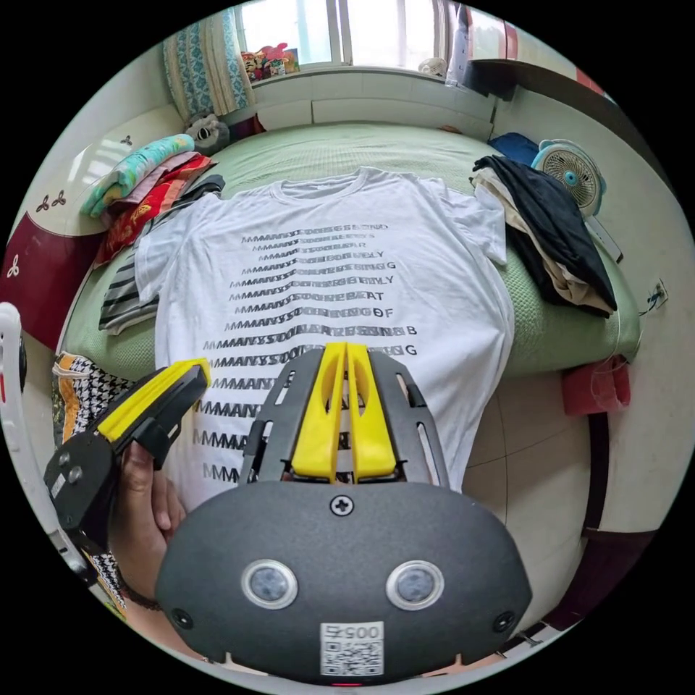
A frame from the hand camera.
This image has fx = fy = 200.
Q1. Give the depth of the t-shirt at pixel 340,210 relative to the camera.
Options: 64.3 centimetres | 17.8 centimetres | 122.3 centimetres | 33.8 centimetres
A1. 33.8 centimetres

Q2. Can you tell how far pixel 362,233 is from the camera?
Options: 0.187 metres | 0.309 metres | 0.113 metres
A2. 0.309 metres

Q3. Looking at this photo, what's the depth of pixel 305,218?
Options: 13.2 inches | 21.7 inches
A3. 13.2 inches

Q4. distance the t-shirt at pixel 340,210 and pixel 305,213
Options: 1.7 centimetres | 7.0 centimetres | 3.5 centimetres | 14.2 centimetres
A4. 7.0 centimetres

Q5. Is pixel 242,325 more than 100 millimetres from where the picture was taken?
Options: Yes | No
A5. Yes

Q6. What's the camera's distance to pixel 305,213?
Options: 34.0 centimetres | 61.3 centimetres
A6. 34.0 centimetres

